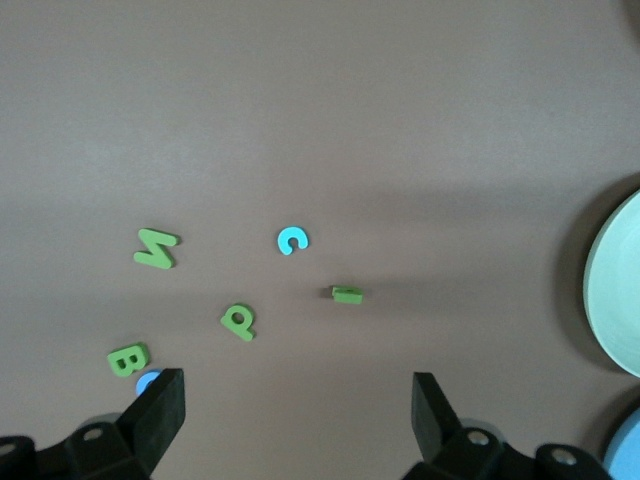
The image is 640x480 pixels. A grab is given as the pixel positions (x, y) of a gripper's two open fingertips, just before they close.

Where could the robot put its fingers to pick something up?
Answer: [[345, 308], [348, 275]]

